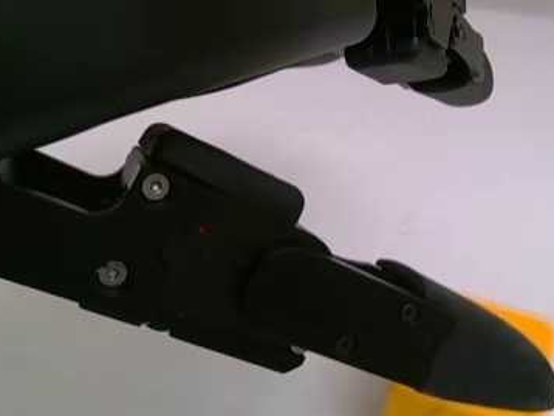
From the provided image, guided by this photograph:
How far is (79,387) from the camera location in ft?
0.844

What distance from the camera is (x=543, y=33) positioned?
45.0cm

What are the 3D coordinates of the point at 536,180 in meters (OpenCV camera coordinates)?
(0.151, -0.016, 0.342)

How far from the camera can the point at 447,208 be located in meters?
0.326

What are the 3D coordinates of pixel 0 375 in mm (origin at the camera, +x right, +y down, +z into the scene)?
(-113, 68, 263)

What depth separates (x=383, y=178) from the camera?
1.113 feet

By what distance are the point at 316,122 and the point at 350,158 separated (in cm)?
3.7

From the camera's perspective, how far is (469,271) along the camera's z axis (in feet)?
0.966

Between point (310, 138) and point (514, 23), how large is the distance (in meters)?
0.220

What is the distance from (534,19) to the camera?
0.465 m

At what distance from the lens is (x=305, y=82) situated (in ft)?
1.324

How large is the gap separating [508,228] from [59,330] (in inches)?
8.86

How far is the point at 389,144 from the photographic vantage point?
0.359m

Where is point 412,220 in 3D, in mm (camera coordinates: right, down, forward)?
(72, 6, 319)

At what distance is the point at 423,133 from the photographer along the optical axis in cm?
36.8
